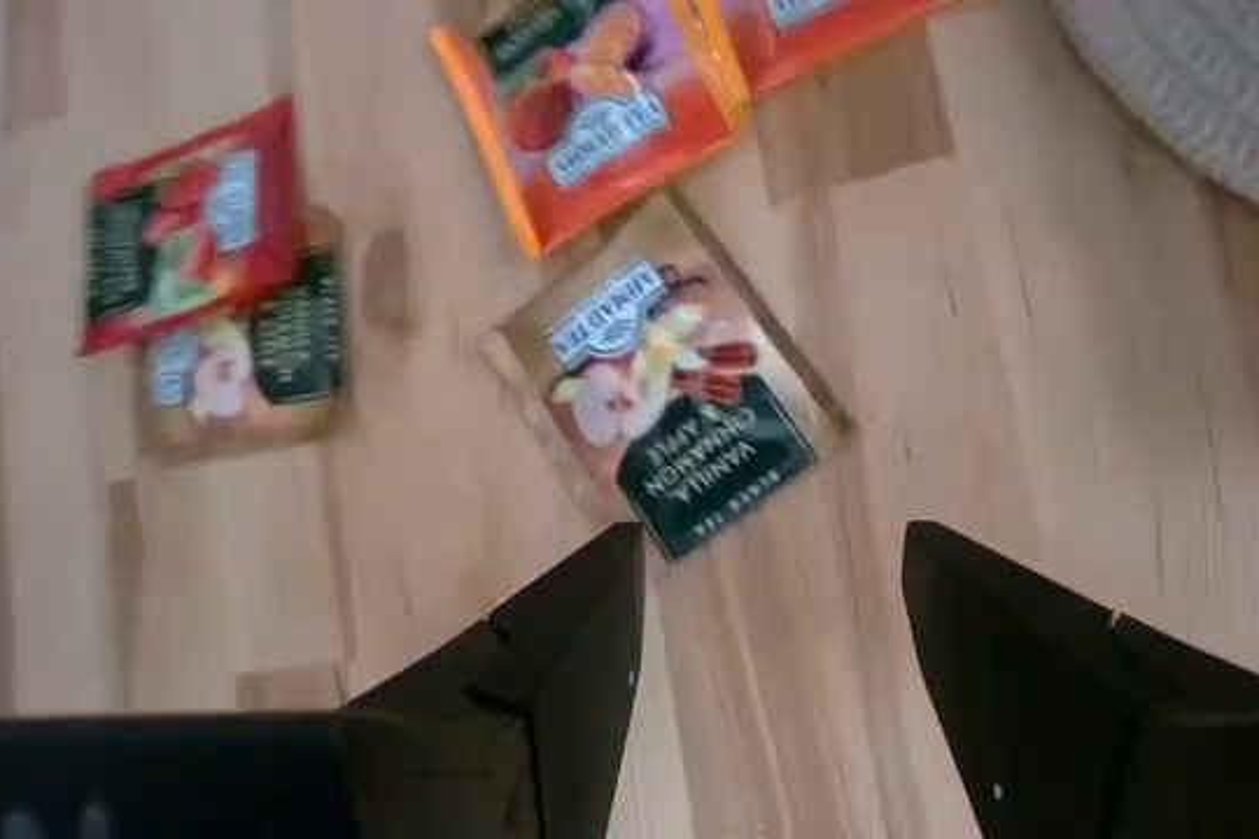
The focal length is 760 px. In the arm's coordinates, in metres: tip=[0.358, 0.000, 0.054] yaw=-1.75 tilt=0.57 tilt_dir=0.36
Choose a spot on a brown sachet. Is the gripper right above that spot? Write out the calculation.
Brown sachet: at (684, 411)
Going straight down, the gripper lands at: (852, 535)
Error right in the image ≈ -0.039 m
Error up in the image ≈ 0.030 m
Image right, in the arm's axes = (cos(yaw), sin(yaw)) = (cos(-1.75), sin(-1.75)) = (-0.178, -0.984)
Image up, in the arm's axes = (-sin(yaw), cos(yaw)) = (0.984, -0.178)
Move = error right * image right + error up * image up = -0.039 * (-0.178, -0.984) + 0.030 * (0.984, -0.178) = (0.036, 0.033) m
Target = tip + move = (0.358, 0.000) + (0.036, 0.033) = (0.394, 0.033) m
Distance to move = sqrt(0.036^2 + 0.033^2) = 0.049 m
Lined up (within 0.02 m)? 0.049 >= 0.02, so no
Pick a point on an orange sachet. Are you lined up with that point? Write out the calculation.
Orange sachet: at (600, 92)
Going straight down, the gripper lands at: (852, 535)
Error right in the image ≈ -0.059 m
Error up in the image ≈ 0.110 m
Image right, in the arm's axes = (cos(yaw), sin(yaw)) = (cos(-1.75), sin(-1.75)) = (-0.178, -0.984)
Image up, in the arm's axes = (-sin(yaw), cos(yaw)) = (0.984, -0.178)
Move = error right * image right + error up * image up = -0.059 * (-0.178, -0.984) + 0.110 * (0.984, -0.178) = (0.119, 0.038) m
Target = tip + move = (0.358, 0.000) + (0.119, 0.038) = (0.477, 0.038) m
Distance to move = sqrt(0.119^2 + 0.038^2) = 0.125 m
Lined up (within 0.02 m)? 0.125 >= 0.02, so no
